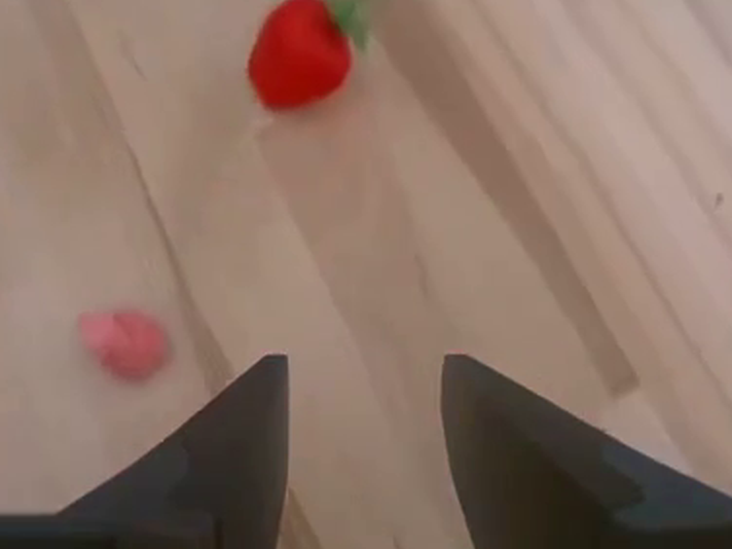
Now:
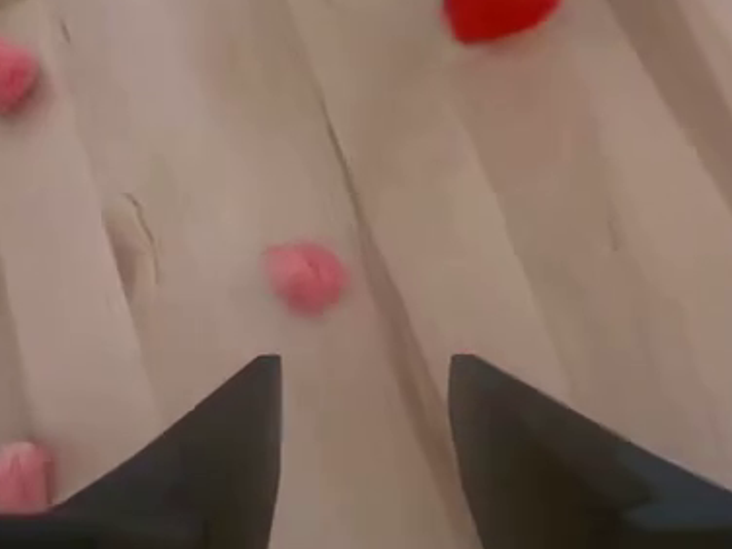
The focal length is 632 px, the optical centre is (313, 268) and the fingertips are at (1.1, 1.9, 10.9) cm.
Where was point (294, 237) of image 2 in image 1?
[112, 305]
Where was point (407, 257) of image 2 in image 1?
[228, 316]
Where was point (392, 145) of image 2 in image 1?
[208, 208]
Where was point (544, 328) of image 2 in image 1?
[365, 371]
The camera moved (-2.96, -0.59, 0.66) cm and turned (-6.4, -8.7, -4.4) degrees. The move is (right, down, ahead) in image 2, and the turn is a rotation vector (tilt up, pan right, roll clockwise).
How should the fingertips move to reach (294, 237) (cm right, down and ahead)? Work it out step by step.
Match in image 1: (112, 305)
Lens distortion: small
With the camera's turn undone = (112, 305) rotated by (6.4, 8.7, 4.4) degrees = (214, 223)
Disparity in x = 214 - 294 = -80 px
Pixels from centre = 214 - 313 = -99 px
Depth = (focal length * move right - pixels from centre * move ahead) / disparity = (632 * (-2.96) - (-99) * 0.66) / (-80) = (-1870.72 - (-65.34)) / (-80) = -1805.38 / (-80) = 22.6 cm
Right of the camera = (x - centre x) * depth / focal length = (294 - 313) * 22.6 / 632 = -0.7 cm
Down from the camera = (y - centre y) * depth / focal length = (237 - 268) * 22.6 / 632 = -1.1 cm
Offset = (right, down, depth) - fingertips = (-0.7, -1.1, 22.6) - (1.1, 1.9, 10.9) = (-1.8, -3.0, 11.7) cm
Between the fingers? no
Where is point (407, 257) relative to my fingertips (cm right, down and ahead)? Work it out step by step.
Match in image 1: (228, 316)
Lens distortion: small
With the camera's turn undone = (228, 316) rotated by (6.4, 8.7, 4.4) degrees = (324, 242)
Disparity in x = 324 - 407 = -83 px
Pixels from centre = 324 - 313 = 11 px
Depth = (focal length * move right - pixels from centre * move ahead) / disparity = (632 * (-2.96) - 11 * 0.66) / (-83) = (-1870.72 - 7.26) / (-83) = -1877.98 / (-83) = 22.6 cm
Right of the camera = (x - centre x) * depth / focal length = (407 - 313) * 22.6 / 632 = 3.4 cm
Down from the camera = (y - centre y) * depth / focal length = (257 - 268) * 22.6 / 632 = -0.4 cm
Offset = (right, down, depth) - fingertips = (3.4, -0.4, 22.6) - (1.1, 1.9, 10.9) = (2.3, -2.3, 11.7) cm
Between the fingers? no
